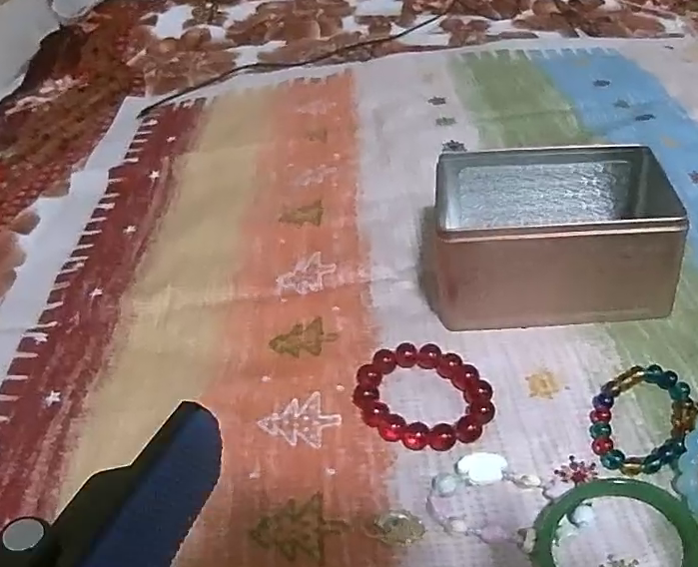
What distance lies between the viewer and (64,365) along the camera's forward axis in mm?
393

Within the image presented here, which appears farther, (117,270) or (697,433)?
(117,270)

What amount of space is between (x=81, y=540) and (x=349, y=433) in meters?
0.245

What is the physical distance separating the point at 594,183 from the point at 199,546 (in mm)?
331

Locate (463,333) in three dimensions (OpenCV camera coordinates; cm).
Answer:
(6.8, 3.0, 36.2)

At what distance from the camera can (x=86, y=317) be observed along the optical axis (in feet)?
1.421

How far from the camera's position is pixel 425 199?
0.481 m

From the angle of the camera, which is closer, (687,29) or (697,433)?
(697,433)

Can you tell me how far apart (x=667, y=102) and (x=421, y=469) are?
0.497 m

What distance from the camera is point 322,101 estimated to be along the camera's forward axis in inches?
26.60

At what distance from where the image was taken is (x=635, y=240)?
1.010ft

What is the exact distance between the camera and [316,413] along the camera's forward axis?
0.327 metres

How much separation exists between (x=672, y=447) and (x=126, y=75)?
0.851m

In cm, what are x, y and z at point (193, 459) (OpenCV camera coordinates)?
(-2.9, 3.2, 10.5)

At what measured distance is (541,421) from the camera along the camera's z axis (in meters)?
0.300

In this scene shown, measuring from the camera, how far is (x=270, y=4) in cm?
96.2

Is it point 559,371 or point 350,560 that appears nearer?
point 350,560
